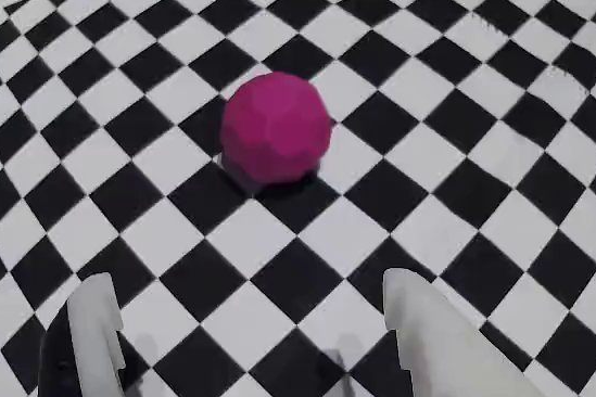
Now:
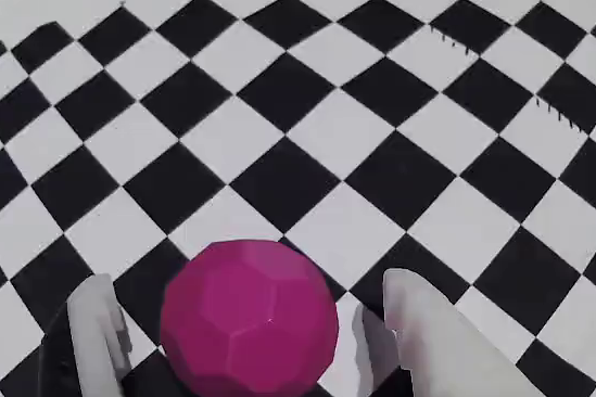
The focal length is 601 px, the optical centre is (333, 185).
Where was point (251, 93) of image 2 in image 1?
[275, 8]
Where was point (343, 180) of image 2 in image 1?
[336, 59]
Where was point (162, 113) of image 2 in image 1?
[213, 20]
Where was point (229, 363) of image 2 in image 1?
[267, 135]
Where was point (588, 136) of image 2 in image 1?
[510, 38]
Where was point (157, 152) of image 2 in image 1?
[211, 45]
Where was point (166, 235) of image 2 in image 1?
[219, 92]
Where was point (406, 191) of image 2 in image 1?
[378, 65]
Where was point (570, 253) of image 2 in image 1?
[491, 106]
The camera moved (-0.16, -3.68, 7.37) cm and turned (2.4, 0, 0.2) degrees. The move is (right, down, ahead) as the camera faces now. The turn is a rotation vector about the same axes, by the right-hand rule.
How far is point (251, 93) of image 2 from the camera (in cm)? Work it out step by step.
In image 1: (275, 8)
Lens distortion: too large to triangulate
Estimated depth ≈ 16.0 cm
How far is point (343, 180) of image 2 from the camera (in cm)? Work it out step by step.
In image 1: (336, 59)
Lens distortion: small
Corrected for the turn = (336, 59) rotated by (-2.4, 0, -0.2) degrees = (336, 85)
Shift in y = 85 − 180 = -95 px
Pixels from centre = 85 − 185 = -100 px
Depth = (focal length × move down − pixels from centre × move ahead) / shift = (601 × (-3.68) − (-100) × 7.37) / (-95) = (-2211.68 − (-737)) / (-95) = -1474.68 / (-95) = 15.5 cm
